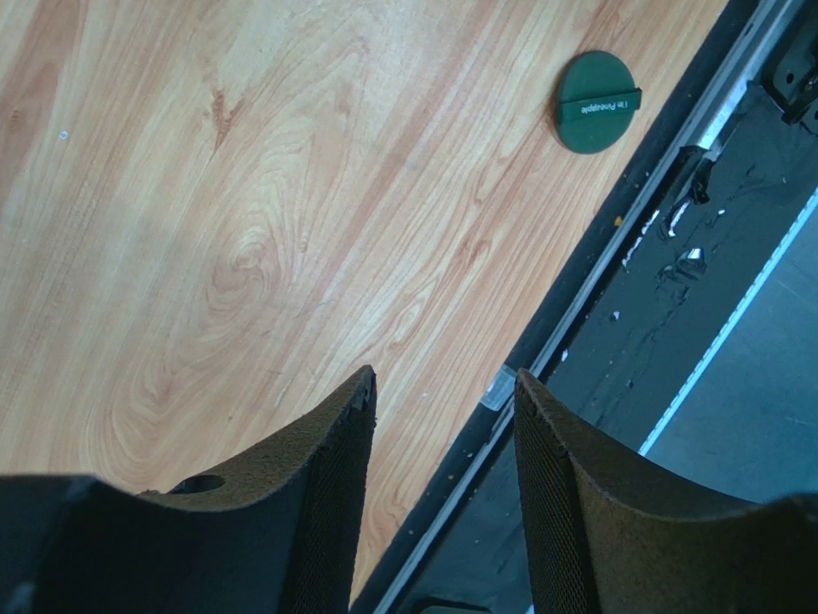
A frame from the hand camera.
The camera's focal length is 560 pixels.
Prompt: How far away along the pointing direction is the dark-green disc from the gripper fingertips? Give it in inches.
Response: 7.6 in

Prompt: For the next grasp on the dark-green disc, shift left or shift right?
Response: Right

